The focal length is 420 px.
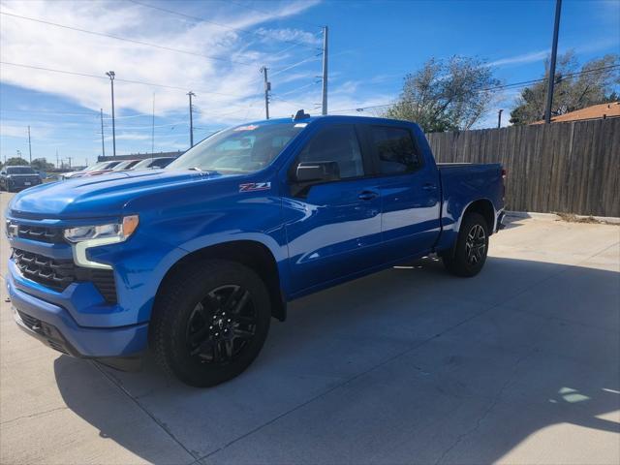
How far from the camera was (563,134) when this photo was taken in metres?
10.3

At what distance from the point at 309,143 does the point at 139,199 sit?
157cm

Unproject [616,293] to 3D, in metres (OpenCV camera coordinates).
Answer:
(3.69, 0.73, 5.06)

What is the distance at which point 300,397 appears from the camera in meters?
2.92

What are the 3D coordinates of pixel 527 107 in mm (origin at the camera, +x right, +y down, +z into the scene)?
(25488, -14702, 49250)

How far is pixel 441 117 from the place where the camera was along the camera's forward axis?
3203 cm

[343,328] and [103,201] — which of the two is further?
[343,328]

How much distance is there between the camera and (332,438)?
8.20 feet

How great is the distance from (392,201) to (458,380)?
1.81 m

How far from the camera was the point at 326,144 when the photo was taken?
3.79 m

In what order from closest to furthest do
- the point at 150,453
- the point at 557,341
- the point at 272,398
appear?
the point at 150,453
the point at 272,398
the point at 557,341

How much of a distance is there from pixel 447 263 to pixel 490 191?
1.18 meters

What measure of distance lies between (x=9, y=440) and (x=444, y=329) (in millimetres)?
3452

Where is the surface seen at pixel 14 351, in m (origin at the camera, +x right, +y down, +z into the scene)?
(-2.60, 1.04, 3.69)

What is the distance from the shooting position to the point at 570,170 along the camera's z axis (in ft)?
33.6

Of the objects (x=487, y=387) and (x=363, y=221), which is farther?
(x=363, y=221)

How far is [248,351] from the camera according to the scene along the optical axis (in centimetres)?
317

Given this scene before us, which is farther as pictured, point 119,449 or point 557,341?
point 557,341

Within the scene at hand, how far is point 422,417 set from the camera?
2.69 m

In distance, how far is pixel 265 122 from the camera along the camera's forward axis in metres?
4.19

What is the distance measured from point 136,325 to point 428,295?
3494 millimetres

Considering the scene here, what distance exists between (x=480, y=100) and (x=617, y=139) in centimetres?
2587

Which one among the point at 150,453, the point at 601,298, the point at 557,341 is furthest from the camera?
the point at 601,298
